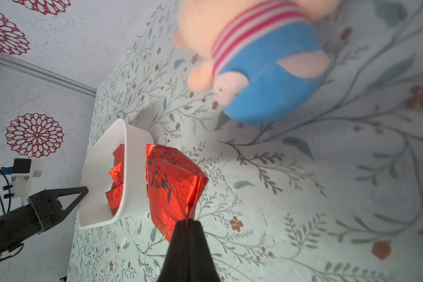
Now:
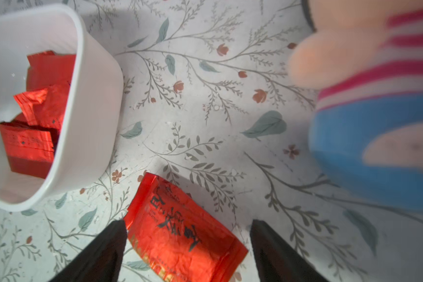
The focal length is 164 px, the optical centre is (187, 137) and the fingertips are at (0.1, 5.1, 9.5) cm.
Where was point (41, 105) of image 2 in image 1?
[120, 172]
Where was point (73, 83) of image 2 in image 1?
[125, 152]
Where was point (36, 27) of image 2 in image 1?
[112, 135]
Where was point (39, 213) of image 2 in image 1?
[130, 243]
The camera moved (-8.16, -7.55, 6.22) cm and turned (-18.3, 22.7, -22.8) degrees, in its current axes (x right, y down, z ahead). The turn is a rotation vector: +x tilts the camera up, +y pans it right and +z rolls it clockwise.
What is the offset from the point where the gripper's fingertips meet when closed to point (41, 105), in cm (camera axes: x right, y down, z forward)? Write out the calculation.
In image 1: (120, 172)
Lens distortion: small, but non-square pixels can throw off triangulation
Depth ≈ 18.0 cm
Right of the camera ≈ -16.1 cm
Down from the camera ≈ -3.3 cm
From the fingertips = (right, down, depth) - fingertips = (-16.1, -3.3, 18.0) - (0.1, 5.1, 9.5) = (-16.2, -8.4, 8.5) cm
Would closing now pinch that exact spot? no
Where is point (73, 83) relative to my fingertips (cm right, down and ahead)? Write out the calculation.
In image 1: (125, 152)
Lens distortion: small, but non-square pixels can throw off triangulation
Depth ≈ 12.2 cm
Right of the camera ≈ -8.5 cm
Down from the camera ≈ -3.8 cm
From the fingertips = (right, down, depth) - fingertips = (-8.5, -3.8, 12.2) - (0.1, 5.1, 9.5) = (-8.6, -8.9, 2.7) cm
Would closing now pinch that exact spot? no
